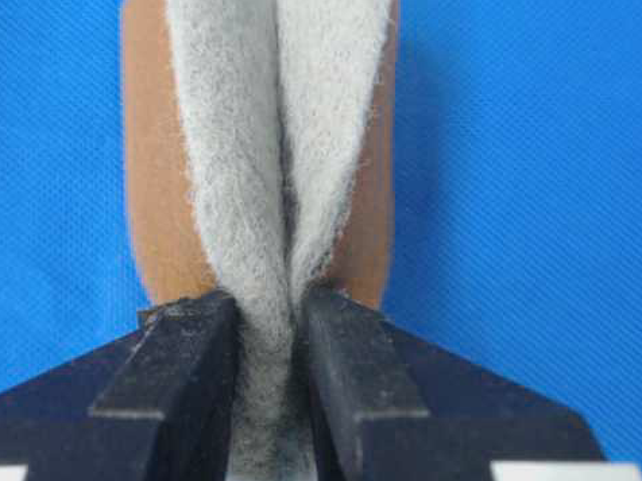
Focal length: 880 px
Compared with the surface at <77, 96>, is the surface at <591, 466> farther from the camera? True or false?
False

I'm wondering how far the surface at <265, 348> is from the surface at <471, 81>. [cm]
About 8.6 cm

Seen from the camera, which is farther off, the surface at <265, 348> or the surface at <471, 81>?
The surface at <471, 81>

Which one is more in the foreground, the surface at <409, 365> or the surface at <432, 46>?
The surface at <409, 365>

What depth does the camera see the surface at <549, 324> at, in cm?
About 19.2 cm

